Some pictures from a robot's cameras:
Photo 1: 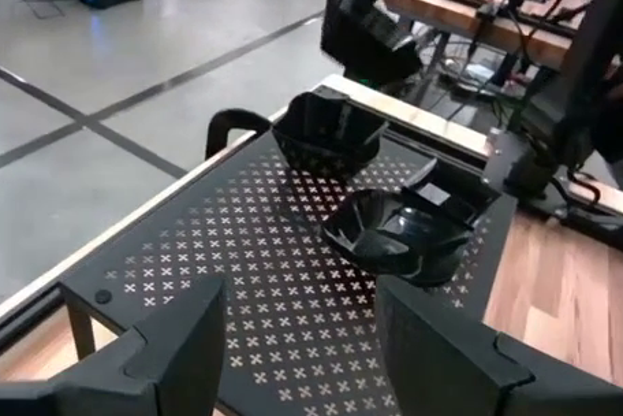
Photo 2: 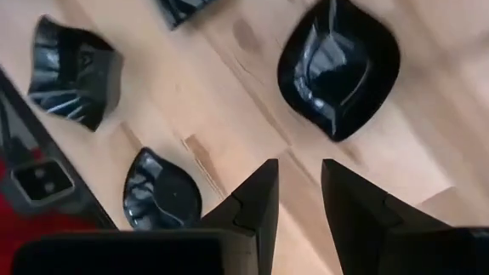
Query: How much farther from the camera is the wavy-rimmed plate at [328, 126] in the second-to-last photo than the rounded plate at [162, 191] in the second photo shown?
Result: 6 inches
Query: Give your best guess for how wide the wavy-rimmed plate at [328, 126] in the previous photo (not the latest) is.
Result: 4 inches
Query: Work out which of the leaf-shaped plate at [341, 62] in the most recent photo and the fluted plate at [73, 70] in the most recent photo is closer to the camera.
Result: The leaf-shaped plate
